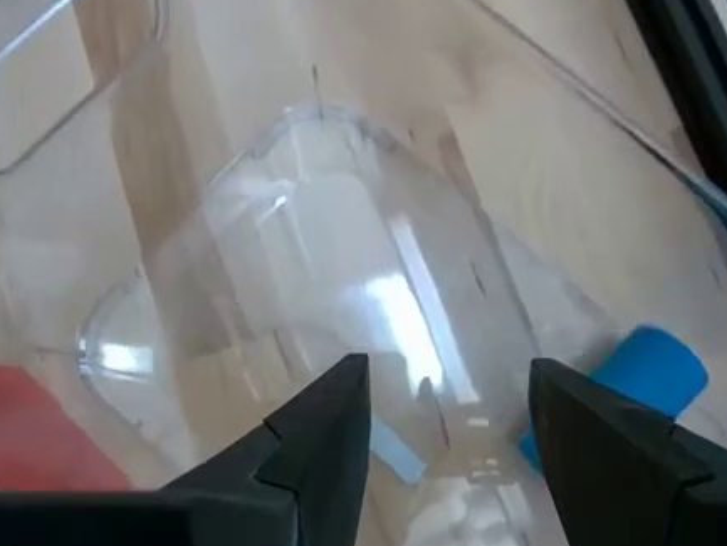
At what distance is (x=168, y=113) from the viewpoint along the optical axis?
22.5 cm

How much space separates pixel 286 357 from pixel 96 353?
69 mm

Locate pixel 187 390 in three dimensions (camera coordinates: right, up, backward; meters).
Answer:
(-0.064, -0.043, -0.203)

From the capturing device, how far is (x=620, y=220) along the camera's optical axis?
0.214m

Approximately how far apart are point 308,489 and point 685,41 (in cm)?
23.6

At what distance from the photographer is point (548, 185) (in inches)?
8.56

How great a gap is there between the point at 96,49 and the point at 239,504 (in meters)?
0.236

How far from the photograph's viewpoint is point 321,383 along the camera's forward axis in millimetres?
92

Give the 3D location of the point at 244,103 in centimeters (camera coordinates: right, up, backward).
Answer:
(-4.8, 6.9, -22.6)

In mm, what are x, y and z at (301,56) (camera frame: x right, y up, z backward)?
(-25, 90, -230)

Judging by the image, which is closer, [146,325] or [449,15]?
[146,325]

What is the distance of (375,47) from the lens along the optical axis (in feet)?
0.756

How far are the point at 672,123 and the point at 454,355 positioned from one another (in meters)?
0.138

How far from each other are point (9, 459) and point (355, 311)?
0.125m

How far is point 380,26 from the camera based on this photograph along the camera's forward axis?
232 millimetres

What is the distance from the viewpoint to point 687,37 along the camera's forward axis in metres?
0.212

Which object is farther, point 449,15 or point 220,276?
point 449,15

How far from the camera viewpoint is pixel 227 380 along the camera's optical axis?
203 mm

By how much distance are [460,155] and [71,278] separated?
0.157 meters

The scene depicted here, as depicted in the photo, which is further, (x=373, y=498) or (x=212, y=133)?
(x=212, y=133)

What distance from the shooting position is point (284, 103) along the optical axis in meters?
0.226
